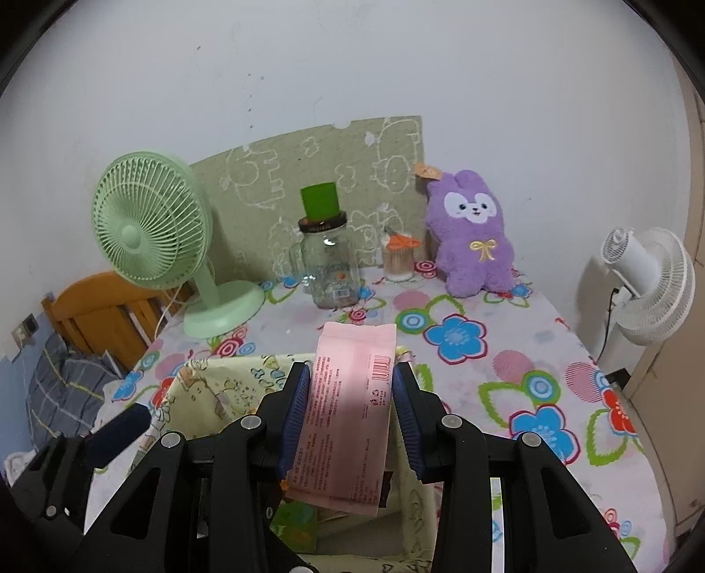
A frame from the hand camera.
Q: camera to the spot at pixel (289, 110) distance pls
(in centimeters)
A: roughly 38.4 cm
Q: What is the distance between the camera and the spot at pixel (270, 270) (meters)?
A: roughly 0.557 m
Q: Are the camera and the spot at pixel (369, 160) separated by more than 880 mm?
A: no
